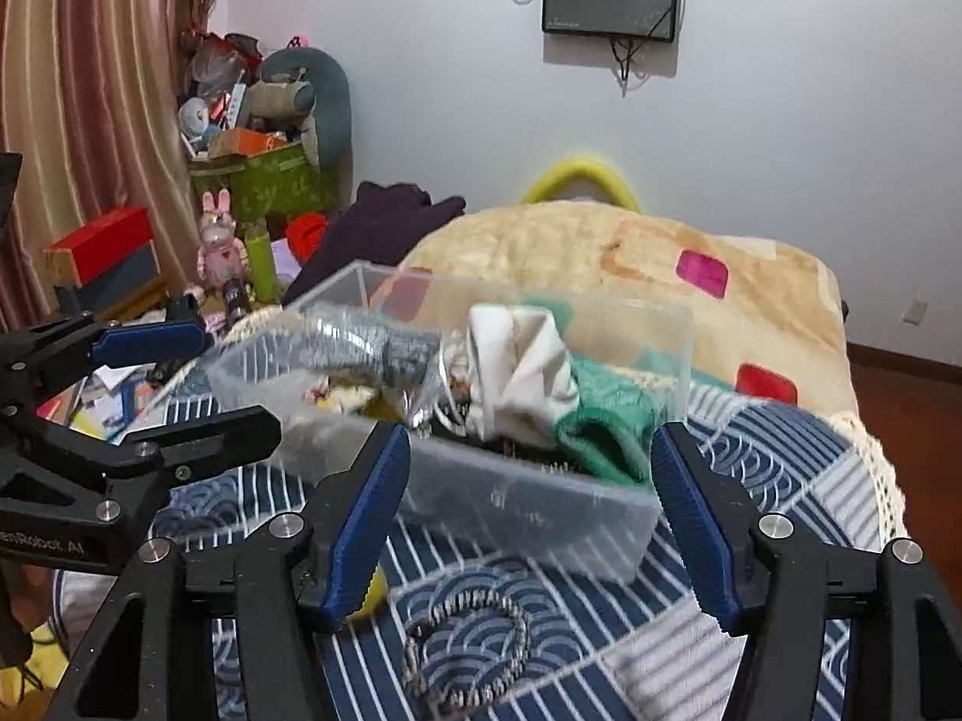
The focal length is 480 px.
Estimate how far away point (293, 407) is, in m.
0.21
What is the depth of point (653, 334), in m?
0.31
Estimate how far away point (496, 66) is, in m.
1.41
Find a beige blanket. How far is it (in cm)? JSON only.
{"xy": [774, 317], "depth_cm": 65.3}
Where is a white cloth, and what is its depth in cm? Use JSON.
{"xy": [521, 380], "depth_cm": 23.0}
